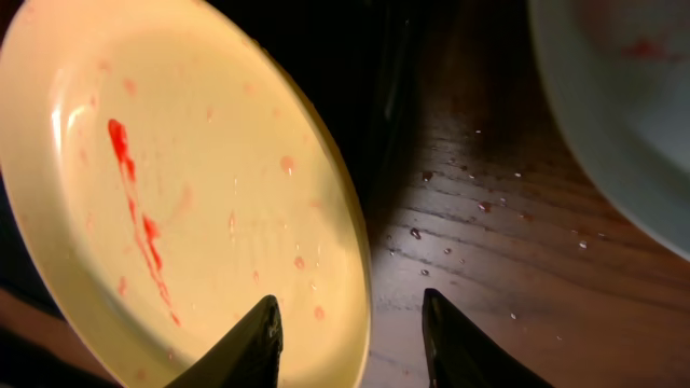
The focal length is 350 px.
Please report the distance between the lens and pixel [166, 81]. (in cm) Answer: 13.3
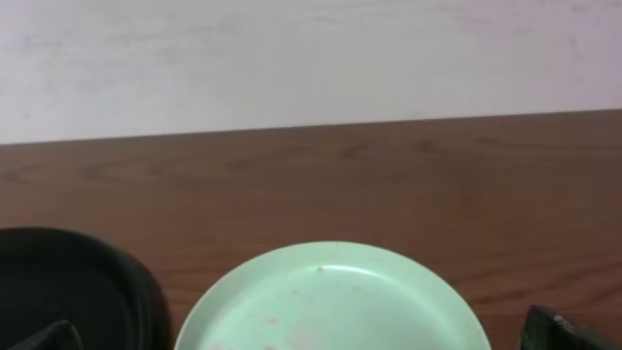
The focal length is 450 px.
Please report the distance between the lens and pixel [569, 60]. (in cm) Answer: 56.9
